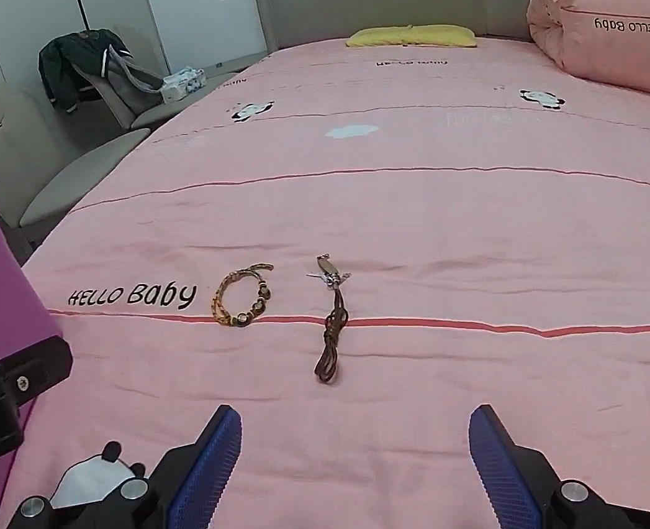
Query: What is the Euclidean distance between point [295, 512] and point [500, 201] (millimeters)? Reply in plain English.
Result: The Euclidean distance from point [295, 512] to point [500, 201] measures 335 mm.
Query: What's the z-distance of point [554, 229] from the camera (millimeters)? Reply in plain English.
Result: The camera is separated from point [554, 229] by 310 mm.
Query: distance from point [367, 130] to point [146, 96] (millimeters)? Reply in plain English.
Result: As the crow flies, point [367, 130] to point [146, 96] is 1121 mm.
